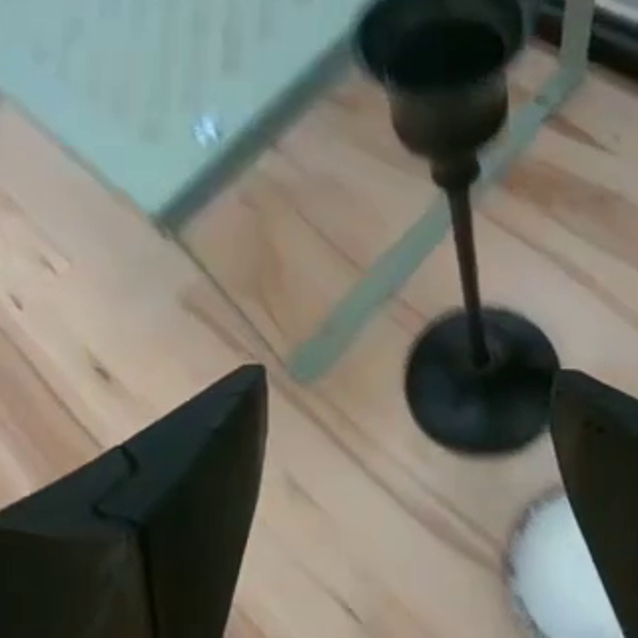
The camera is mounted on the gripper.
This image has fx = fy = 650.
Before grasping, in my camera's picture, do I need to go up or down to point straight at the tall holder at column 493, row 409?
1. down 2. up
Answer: 1. down
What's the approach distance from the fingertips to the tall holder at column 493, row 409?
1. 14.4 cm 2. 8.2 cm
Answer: 1. 14.4 cm
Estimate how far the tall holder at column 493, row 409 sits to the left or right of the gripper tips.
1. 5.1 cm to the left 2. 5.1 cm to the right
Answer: 2. 5.1 cm to the right
